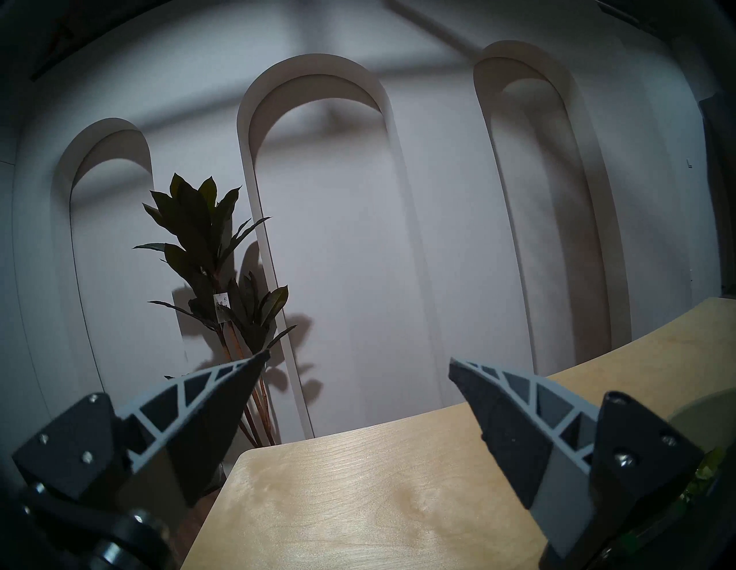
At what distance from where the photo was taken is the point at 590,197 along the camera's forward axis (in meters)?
1.85

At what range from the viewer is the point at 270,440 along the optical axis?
142.3cm

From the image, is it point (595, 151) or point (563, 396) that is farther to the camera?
point (595, 151)

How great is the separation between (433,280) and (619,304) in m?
1.49

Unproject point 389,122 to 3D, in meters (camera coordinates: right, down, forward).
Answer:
(0.139, -0.975, 1.584)

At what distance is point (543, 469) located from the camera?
2.38 inches

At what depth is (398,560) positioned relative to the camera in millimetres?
228

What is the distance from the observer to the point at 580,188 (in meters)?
1.85

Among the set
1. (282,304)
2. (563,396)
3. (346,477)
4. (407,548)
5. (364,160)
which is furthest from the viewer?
(364,160)

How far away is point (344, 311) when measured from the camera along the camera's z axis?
5.643 ft

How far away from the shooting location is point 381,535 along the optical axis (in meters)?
0.27

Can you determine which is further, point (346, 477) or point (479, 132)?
point (479, 132)

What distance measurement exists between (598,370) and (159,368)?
2139 millimetres

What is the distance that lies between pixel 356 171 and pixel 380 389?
53.77 inches

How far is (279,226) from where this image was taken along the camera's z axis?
1673 millimetres

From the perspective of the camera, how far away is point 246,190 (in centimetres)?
145.7

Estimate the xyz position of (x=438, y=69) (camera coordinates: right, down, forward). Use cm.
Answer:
(43.4, -129.8, 149.8)

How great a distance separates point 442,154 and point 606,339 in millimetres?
1871

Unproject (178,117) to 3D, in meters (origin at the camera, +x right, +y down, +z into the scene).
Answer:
(-1.066, -0.962, 1.378)

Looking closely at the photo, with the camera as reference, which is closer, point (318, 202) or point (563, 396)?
point (563, 396)

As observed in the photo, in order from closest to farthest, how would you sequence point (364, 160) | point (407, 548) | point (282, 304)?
point (407, 548)
point (282, 304)
point (364, 160)

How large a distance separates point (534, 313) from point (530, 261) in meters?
0.36

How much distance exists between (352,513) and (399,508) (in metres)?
0.06
